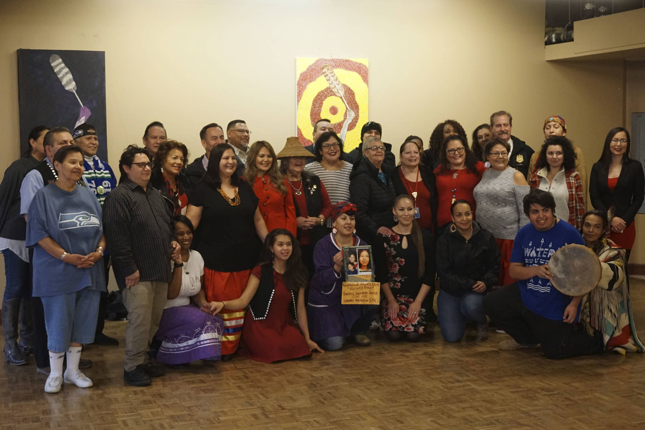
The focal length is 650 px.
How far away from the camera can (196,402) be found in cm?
365

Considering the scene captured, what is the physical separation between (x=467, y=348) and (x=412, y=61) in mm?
3479

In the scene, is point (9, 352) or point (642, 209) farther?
point (642, 209)

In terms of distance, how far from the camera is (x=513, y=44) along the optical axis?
738cm

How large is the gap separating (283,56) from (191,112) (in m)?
1.11

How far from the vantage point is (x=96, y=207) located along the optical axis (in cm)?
395

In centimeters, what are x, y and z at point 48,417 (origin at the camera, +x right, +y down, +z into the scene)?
(-146, 108, 344)

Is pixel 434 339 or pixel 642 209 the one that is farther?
pixel 642 209

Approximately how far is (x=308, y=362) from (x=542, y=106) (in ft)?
15.2

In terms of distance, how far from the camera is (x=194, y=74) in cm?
636

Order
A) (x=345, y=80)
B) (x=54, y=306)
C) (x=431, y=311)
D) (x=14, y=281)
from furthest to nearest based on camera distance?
(x=345, y=80)
(x=431, y=311)
(x=14, y=281)
(x=54, y=306)

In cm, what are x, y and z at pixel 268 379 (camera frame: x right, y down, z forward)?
(-34, 104, 407)

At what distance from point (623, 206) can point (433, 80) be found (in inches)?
99.7

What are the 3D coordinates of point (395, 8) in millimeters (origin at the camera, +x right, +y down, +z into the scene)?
(785, -2208, 6918)

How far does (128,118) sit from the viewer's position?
20.4ft

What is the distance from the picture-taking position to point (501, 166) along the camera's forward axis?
5.08m

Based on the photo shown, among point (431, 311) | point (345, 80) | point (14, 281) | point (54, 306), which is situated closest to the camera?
point (54, 306)

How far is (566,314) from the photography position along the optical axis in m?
4.40

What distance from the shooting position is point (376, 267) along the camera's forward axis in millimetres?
4992

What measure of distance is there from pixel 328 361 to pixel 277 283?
0.65 meters

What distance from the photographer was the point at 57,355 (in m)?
3.83

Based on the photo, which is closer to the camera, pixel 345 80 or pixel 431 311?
pixel 431 311

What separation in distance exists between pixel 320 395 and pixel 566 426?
1340 millimetres
